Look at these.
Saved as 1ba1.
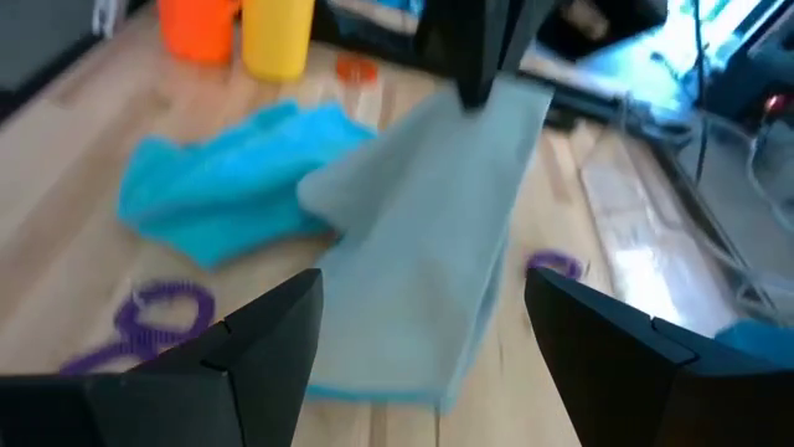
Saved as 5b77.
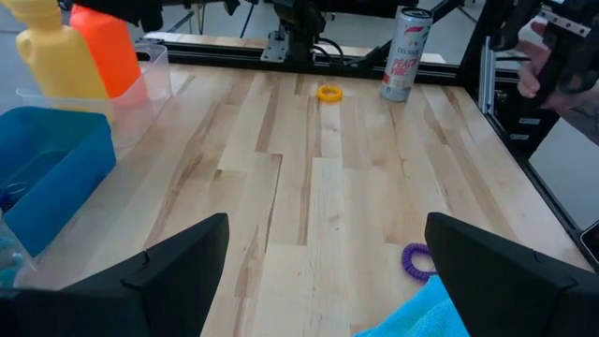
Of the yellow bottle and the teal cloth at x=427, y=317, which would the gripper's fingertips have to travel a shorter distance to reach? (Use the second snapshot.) teal cloth
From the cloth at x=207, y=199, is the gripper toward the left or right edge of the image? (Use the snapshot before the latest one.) right
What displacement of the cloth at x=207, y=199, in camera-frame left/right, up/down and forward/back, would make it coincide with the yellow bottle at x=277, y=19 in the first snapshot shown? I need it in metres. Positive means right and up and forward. (+0.008, +0.190, +0.133)
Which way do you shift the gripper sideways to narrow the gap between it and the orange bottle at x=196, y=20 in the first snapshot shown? left
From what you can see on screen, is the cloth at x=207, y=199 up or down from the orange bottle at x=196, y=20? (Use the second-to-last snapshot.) down
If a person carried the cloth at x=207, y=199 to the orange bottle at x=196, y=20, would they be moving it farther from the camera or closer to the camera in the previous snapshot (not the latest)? farther
